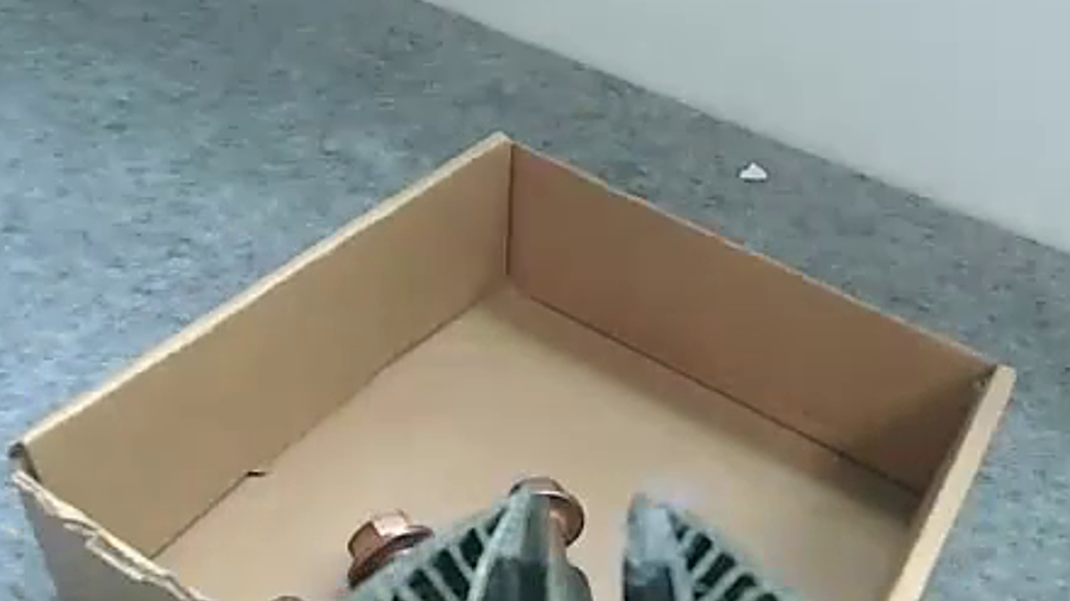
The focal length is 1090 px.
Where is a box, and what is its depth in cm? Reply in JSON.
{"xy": [519, 319], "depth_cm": 32.2}
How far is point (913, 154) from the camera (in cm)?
41.1
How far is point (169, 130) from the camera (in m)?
0.38
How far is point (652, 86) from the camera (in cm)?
44.9
